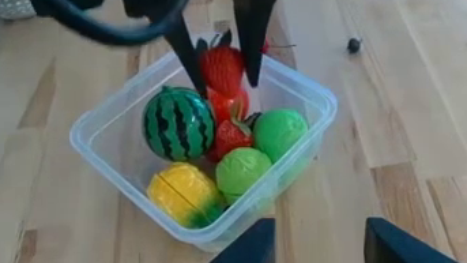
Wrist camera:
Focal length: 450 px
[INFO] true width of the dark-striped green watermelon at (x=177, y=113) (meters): 0.058
